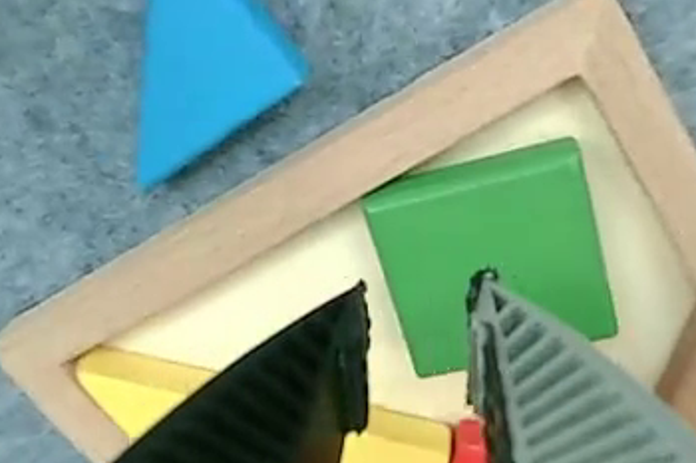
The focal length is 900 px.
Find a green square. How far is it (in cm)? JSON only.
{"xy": [510, 213], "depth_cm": 14.2}
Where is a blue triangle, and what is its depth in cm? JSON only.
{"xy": [219, 64], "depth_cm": 13.5}
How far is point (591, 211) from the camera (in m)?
0.142
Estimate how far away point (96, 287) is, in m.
0.153
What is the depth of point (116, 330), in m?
0.155
